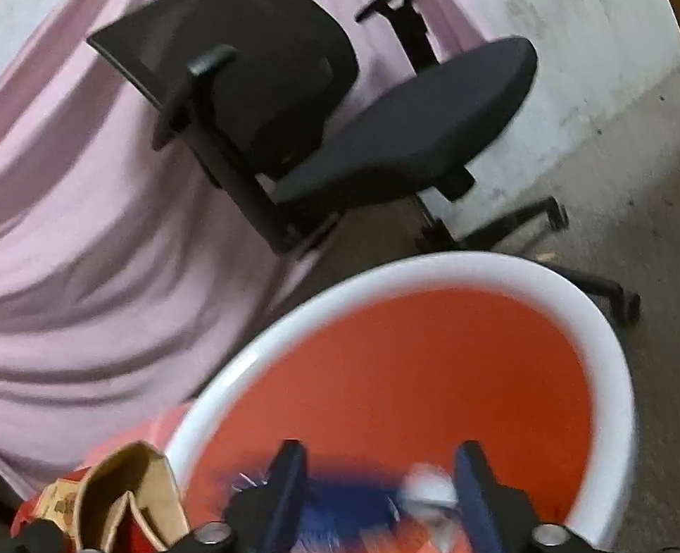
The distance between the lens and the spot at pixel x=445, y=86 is 23.5 in.
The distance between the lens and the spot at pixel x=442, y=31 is 37.2 in.
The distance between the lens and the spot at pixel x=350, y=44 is 34.3 in.
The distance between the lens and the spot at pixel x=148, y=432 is 13.0 in.
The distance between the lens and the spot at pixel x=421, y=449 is 12.0 in.
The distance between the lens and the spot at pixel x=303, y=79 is 33.5 in.
